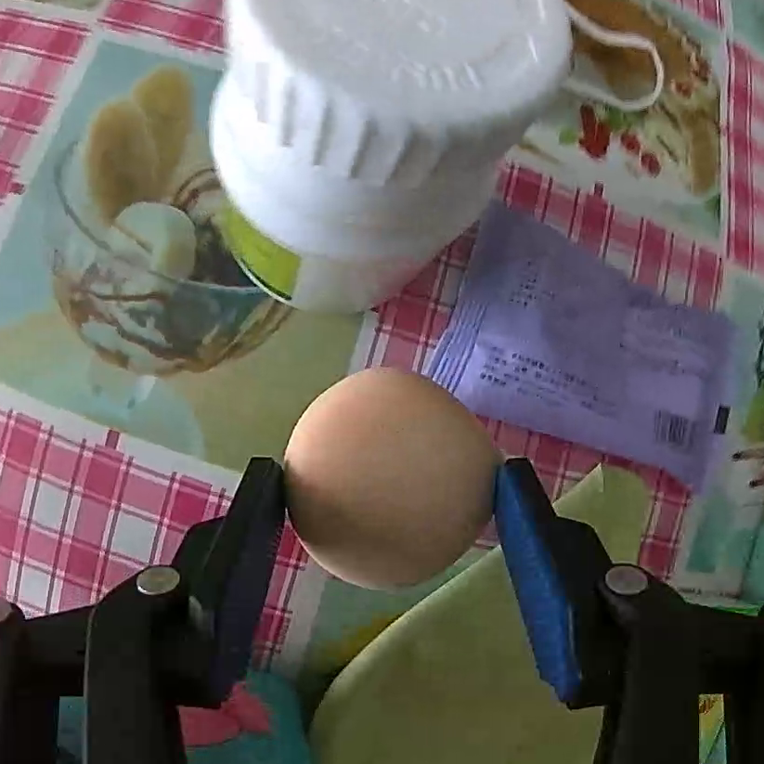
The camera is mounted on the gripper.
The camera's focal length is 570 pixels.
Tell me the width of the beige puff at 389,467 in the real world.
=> 4.7 cm
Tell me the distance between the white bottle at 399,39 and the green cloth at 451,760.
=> 19.1 cm
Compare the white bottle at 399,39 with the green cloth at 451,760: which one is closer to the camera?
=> the white bottle
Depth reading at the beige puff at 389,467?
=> 11.4 cm
